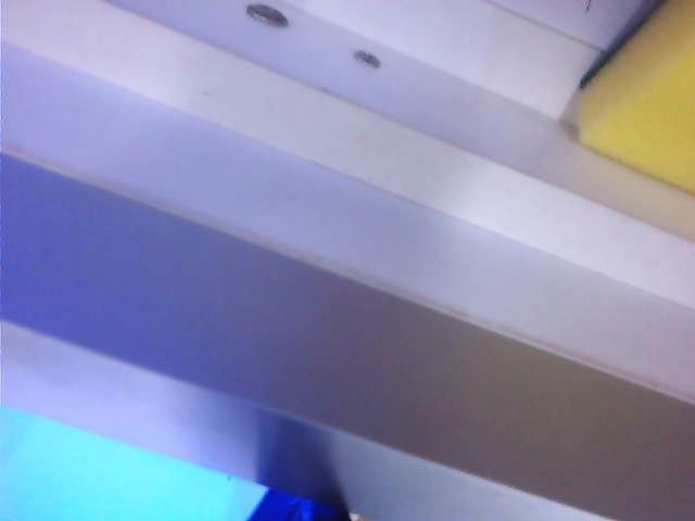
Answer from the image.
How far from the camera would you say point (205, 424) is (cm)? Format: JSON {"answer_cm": 8.4}
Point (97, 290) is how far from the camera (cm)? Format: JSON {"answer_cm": 8.6}
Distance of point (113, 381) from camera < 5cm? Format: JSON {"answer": false}
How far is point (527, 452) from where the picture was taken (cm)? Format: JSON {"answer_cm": 9.0}
